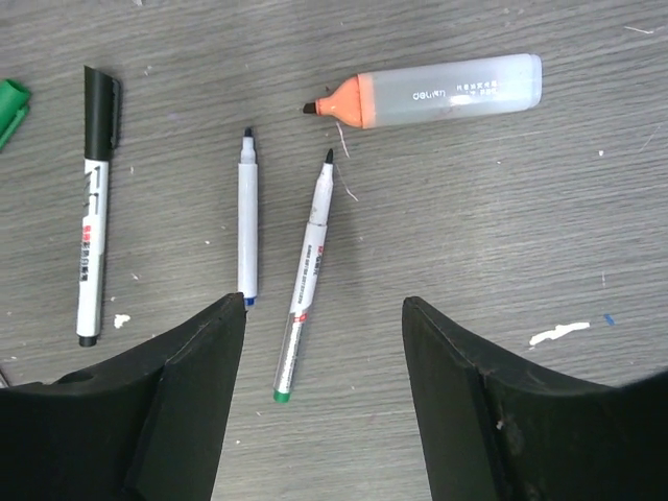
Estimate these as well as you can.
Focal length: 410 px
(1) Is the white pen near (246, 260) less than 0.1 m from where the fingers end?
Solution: yes
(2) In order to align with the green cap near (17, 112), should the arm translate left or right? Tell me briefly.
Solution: Left!
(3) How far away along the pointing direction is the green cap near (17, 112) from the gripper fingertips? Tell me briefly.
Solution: About 0.096 m, forward only.
